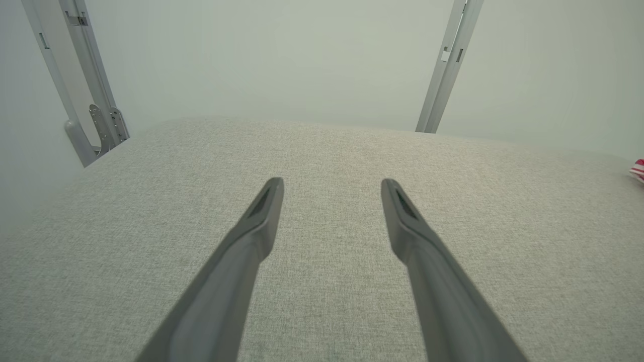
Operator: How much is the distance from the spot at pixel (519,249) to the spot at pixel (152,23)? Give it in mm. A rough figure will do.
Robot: Best guess: 884 mm.
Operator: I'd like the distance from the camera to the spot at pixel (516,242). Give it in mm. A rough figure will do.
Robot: It's roughly 239 mm from the lens.
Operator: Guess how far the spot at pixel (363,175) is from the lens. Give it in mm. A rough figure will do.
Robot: I'd estimate 311 mm.
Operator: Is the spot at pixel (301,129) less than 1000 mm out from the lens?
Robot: Yes
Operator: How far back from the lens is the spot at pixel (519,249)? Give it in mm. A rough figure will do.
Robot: I'd say 231 mm.
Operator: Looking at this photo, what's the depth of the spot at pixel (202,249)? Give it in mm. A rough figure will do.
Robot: Depth: 207 mm.
